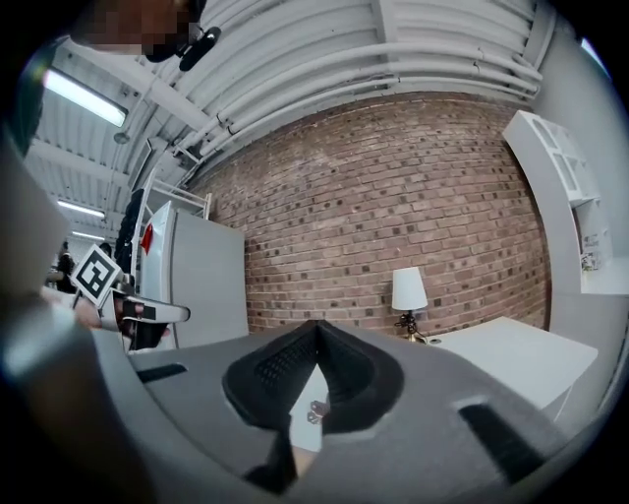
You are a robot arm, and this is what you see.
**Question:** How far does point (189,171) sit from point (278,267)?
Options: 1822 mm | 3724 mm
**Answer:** 1822 mm

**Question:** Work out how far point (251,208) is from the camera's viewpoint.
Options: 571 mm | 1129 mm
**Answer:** 1129 mm

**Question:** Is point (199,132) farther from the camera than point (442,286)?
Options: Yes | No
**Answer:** Yes

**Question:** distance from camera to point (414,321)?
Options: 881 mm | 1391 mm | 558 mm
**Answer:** 558 mm

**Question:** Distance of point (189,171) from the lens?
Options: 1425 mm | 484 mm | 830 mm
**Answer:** 1425 mm

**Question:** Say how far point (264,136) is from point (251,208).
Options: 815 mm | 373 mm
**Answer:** 815 mm

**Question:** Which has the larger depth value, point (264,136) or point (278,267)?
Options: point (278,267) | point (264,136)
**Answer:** point (264,136)

